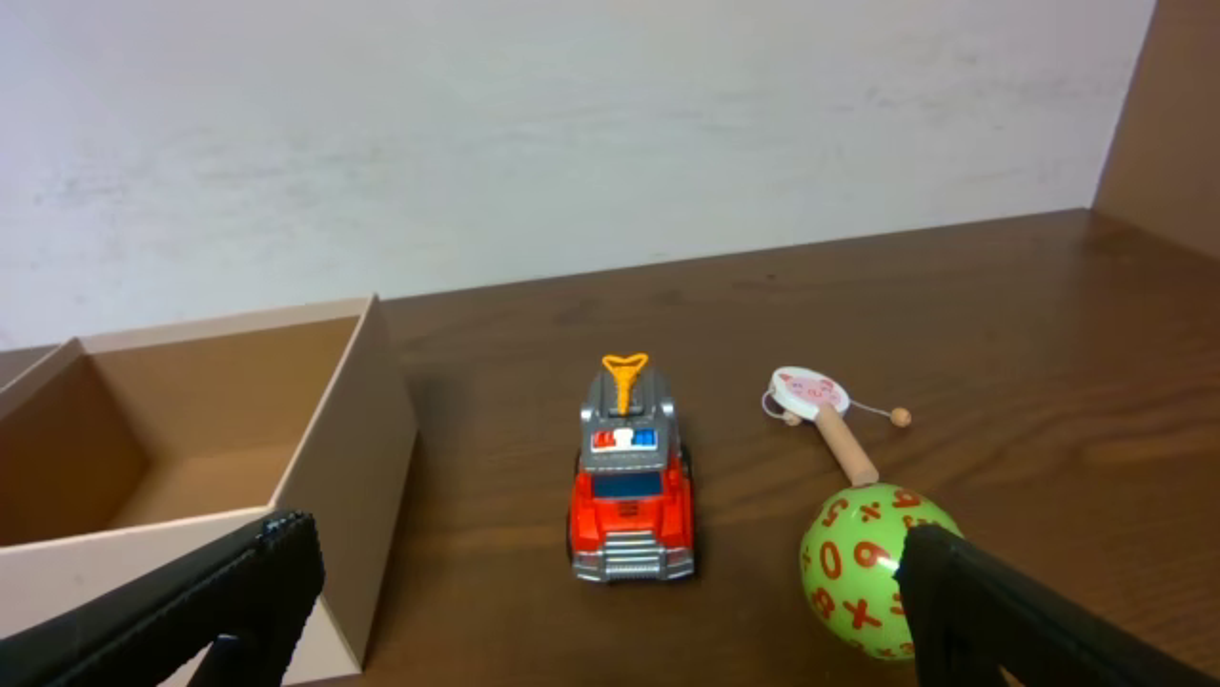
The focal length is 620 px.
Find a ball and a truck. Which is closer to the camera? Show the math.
Ball: at (853, 541), depth ≈ 23.6 cm
Truck: at (633, 485), depth ≈ 27.7 cm
Depths: 23.6 < 27.7
Closer to the camera: ball
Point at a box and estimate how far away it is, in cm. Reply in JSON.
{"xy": [187, 426], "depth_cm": 40.9}
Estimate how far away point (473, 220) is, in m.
0.59
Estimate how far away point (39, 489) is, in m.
0.33
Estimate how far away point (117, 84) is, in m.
0.51
